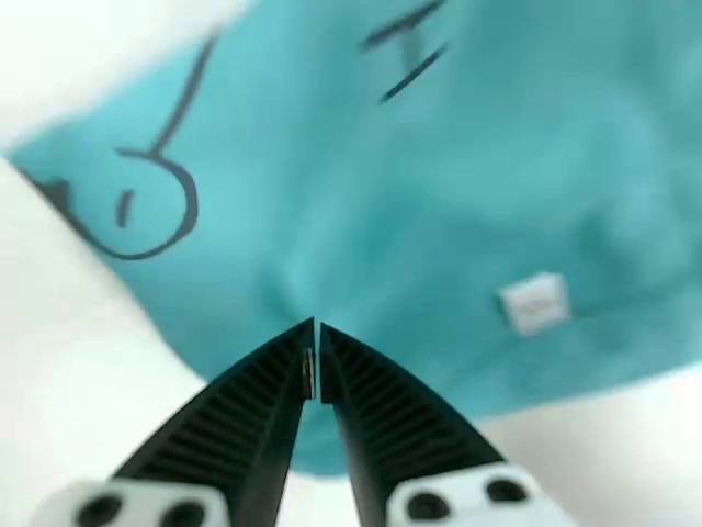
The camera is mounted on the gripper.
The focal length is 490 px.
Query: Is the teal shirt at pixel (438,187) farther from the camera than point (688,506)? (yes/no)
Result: No.
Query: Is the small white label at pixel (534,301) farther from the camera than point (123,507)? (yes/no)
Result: Yes.
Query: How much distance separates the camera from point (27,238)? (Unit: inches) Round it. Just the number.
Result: 7
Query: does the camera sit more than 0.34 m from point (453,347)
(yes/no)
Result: No.
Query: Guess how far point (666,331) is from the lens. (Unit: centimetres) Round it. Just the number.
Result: 18
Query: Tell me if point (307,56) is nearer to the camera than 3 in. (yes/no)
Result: No.
